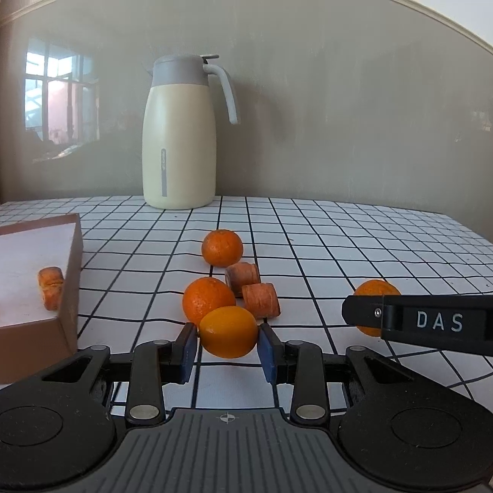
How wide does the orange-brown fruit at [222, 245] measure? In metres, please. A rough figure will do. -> 0.04 metres.
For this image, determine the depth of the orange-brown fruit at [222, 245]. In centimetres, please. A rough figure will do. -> 28 centimetres.
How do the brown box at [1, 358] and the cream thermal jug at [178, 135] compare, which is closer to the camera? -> The brown box.
